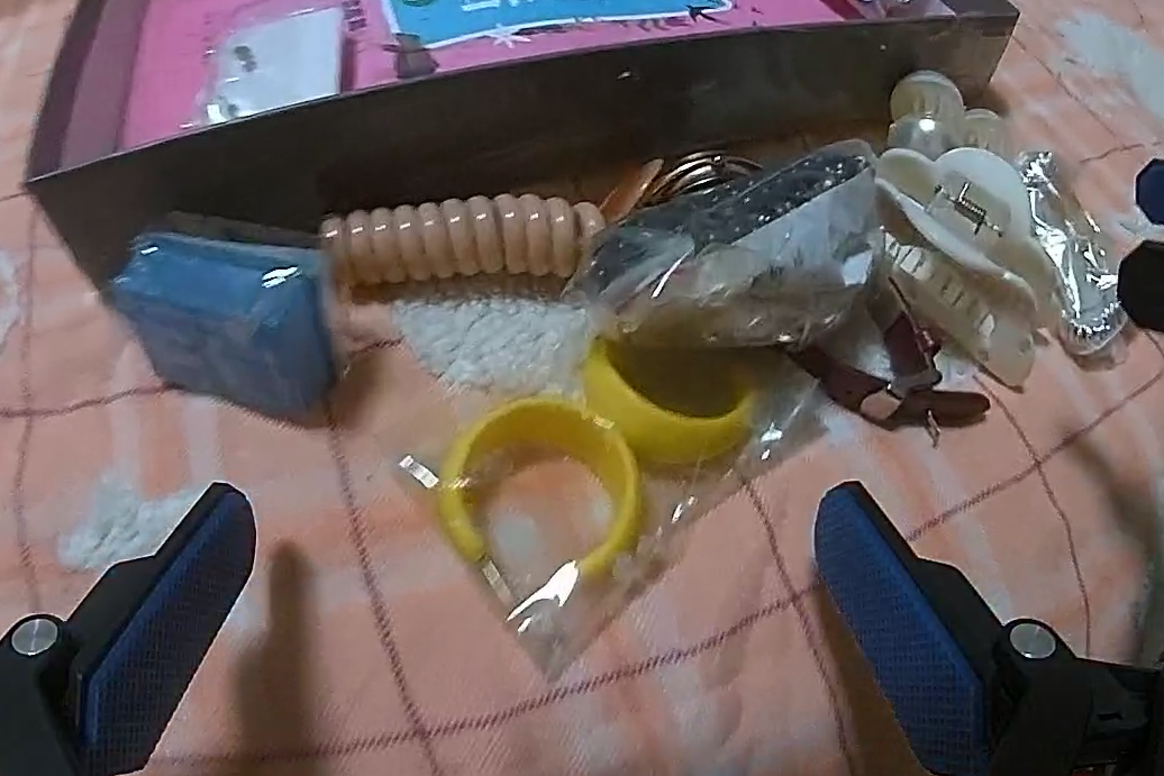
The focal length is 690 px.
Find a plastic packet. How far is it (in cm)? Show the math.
Position in the image: (758, 261)
Edge pixels: (711, 191), (764, 347)
Apparent size = sqrt((764 - 711)**2 + (347 - 191)**2) = 165 px
Actual size ~ 3.1 cm
Distance from the camera = focal length * actual size / apparent size = 690 * 3.1 / 165 = 13.0 cm
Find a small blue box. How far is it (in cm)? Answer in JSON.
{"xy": [228, 321], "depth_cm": 11.9}
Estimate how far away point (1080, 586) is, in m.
0.12
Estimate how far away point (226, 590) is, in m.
0.10
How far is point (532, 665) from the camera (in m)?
0.11
